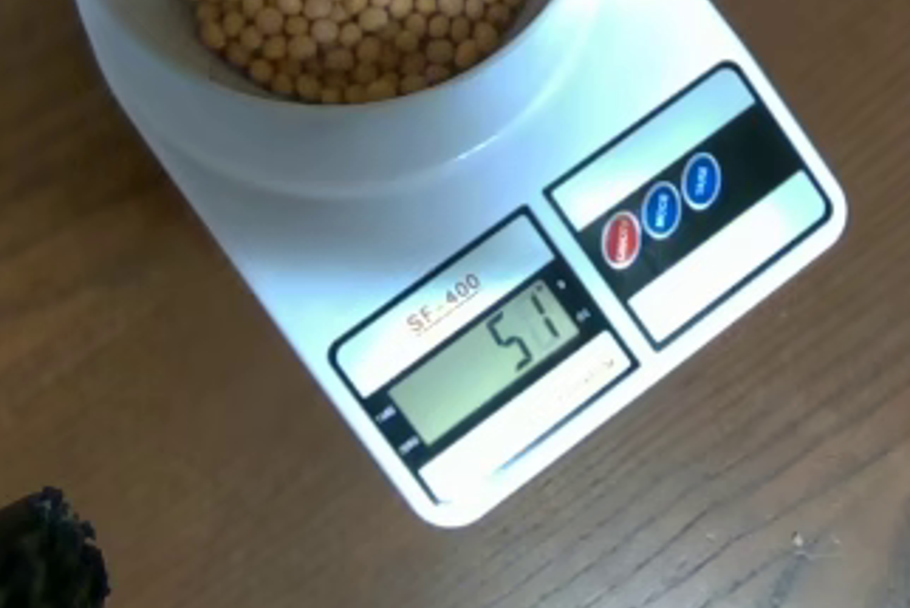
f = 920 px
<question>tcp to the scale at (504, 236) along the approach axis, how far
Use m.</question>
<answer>0.155 m</answer>
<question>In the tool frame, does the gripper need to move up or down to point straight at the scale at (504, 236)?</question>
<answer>down</answer>
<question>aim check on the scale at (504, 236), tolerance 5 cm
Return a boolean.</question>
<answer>true</answer>
